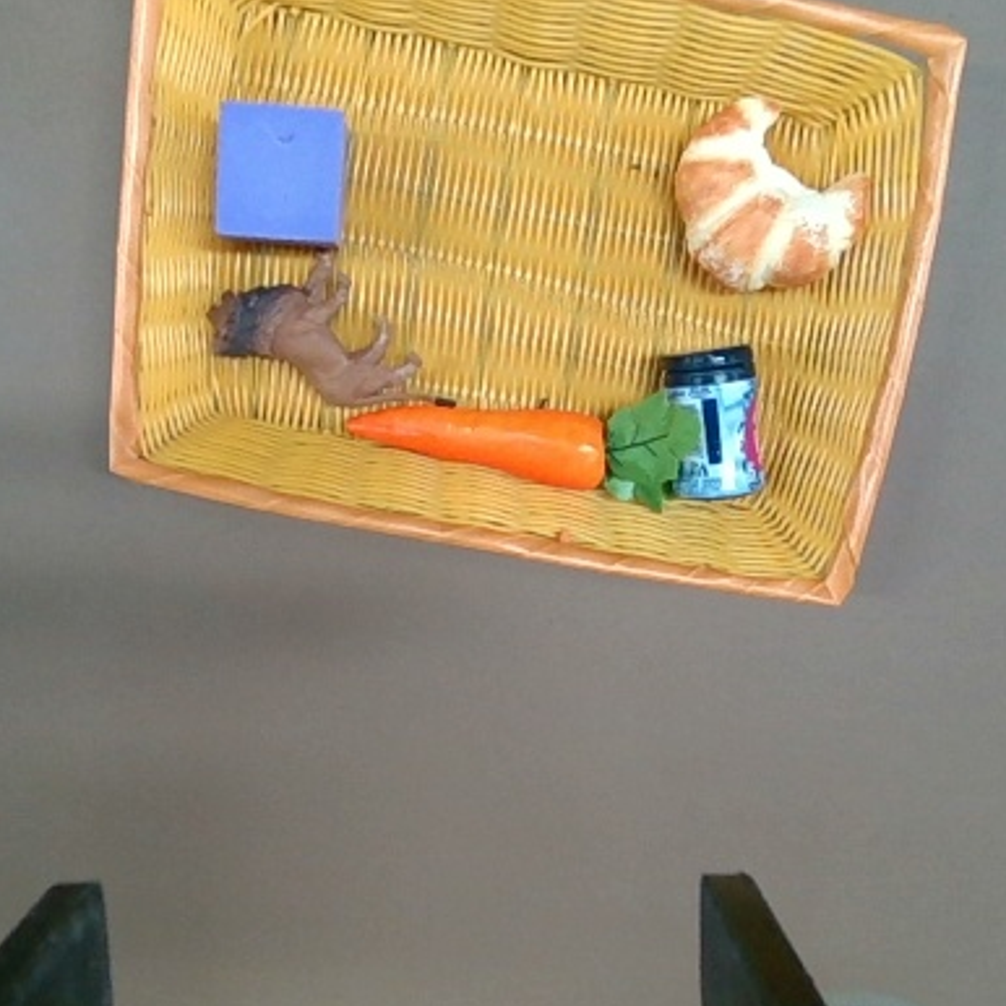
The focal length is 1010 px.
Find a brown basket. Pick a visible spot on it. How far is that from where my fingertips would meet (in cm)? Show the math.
Where the fingertips would meet: at (408, 892), depth ≈ 16.4 cm
Brown basket: at (525, 89), depth ≈ 53.9 cm
Ahead = object depth - fingertip depth = 53.9 - 16.4 = 37.5 cm
Right of the fingertips ≈ 3.8 cm
Down from the fingertips ≈ -29.3 cm
Straight-line distance = √(ahead² + right² + down²) = √(37.5² + 3.8² + (-29.3)²) = 47.7 cm
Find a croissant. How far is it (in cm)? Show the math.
Location: (762, 233)
Opposite edges: (685, 146), (837, 261)
Apparent size = √((837 - 685)² + (261 - 146)²) = 191 px
True size ≈ 9.7 cm
Distance from the camera = focal length × true size / apparent size = 1010 × 9.7 / 191 = 51.3 cm
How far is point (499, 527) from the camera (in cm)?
53.0
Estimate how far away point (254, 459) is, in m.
0.538
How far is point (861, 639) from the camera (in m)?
0.599
